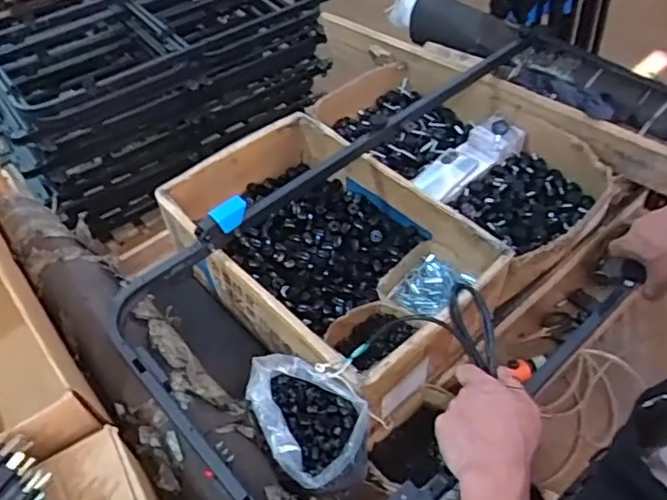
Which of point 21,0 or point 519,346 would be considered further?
point 21,0

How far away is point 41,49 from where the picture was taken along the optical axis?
198.7 centimetres

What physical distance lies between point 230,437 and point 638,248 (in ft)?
1.782

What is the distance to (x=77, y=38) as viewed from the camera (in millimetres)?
2056

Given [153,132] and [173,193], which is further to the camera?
[153,132]

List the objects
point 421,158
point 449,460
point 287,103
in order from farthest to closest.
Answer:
point 287,103 → point 421,158 → point 449,460

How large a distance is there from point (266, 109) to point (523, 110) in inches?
50.97

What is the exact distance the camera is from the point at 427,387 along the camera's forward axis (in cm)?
91.0

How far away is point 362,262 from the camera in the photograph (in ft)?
3.418

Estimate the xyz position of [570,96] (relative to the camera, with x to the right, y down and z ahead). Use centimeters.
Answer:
(46.1, -29.9, 112.2)

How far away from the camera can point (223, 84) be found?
207.0cm

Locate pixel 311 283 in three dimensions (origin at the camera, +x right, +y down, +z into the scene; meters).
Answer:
(-0.038, 0.058, 1.020)

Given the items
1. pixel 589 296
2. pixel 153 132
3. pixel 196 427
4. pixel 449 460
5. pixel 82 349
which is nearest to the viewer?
pixel 449 460

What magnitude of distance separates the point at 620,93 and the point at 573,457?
906mm

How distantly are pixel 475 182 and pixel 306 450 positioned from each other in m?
0.643

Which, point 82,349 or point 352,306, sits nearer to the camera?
point 82,349

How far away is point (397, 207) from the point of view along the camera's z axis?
1074mm

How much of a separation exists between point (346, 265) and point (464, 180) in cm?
30.9

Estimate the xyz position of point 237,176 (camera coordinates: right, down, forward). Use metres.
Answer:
(-0.188, -0.144, 1.127)

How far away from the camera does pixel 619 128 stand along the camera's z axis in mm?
1086

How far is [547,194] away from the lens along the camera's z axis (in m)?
1.141

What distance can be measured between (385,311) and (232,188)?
15.90 inches

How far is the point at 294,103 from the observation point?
224.0cm
